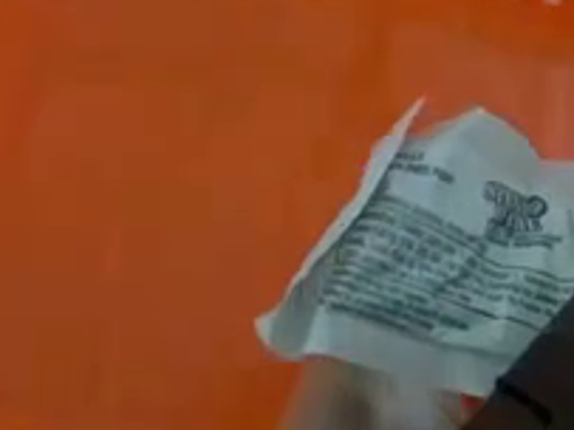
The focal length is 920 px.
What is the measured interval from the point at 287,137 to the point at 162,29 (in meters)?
0.03

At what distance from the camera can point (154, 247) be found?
0.16 metres

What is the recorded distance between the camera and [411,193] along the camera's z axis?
14.6 cm

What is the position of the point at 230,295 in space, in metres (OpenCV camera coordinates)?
(-0.008, 0.013, 0.156)

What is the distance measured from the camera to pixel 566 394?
7.1cm

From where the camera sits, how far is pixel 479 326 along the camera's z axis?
0.14 metres

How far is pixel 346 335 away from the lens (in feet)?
0.48

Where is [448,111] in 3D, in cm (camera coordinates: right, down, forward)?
(2.7, -1.7, 15.1)

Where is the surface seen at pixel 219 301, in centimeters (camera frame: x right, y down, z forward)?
(-1.0, 1.4, 15.6)

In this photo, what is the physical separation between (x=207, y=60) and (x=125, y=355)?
49 mm

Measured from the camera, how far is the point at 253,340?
0.15 metres

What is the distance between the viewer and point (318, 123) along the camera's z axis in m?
0.16

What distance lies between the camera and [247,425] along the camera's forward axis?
0.501 ft

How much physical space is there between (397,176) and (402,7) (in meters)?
0.03

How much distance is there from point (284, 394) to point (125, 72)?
2.35 inches

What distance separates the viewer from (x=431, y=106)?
152 mm
